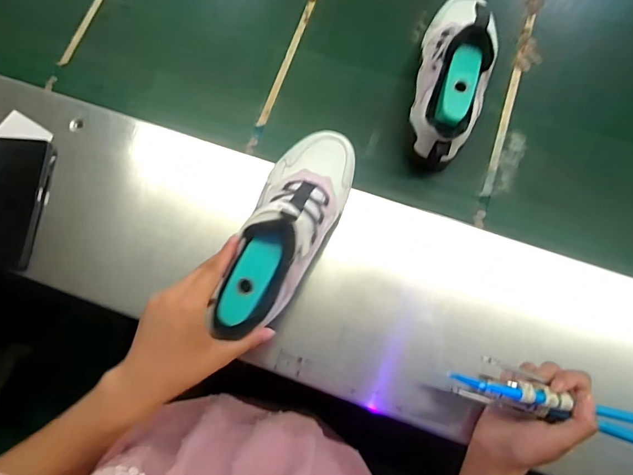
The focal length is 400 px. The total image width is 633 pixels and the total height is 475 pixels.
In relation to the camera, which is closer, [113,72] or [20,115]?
[20,115]

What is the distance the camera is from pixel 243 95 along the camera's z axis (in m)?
0.56

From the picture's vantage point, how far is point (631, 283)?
1.661 ft

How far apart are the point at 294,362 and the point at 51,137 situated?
423 millimetres

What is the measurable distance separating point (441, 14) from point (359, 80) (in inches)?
5.23

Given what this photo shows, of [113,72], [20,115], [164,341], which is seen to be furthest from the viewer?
[113,72]

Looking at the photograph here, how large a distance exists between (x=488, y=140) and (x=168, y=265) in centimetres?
44.5

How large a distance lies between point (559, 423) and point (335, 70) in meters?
0.49

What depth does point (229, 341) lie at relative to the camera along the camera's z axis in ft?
1.15

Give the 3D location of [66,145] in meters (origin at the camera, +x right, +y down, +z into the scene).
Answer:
(-0.328, -0.121, 0.504)

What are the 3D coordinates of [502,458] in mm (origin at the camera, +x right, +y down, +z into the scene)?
(168, 200, 383)

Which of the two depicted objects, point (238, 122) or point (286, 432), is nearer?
point (286, 432)

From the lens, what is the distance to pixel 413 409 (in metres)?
0.45

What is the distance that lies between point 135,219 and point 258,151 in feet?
0.60

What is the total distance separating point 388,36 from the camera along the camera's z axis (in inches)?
23.51

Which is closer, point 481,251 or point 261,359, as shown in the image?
point 261,359

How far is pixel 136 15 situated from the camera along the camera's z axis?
1.939 feet

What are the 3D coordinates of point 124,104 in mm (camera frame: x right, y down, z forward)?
(-276, -191, 559)

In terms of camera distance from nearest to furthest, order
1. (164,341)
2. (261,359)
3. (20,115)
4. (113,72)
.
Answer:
(164,341), (261,359), (20,115), (113,72)

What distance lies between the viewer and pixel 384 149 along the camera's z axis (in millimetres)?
555

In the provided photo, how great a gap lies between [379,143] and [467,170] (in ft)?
0.39

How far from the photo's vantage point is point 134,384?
1.038 ft

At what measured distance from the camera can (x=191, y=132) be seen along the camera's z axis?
541 millimetres
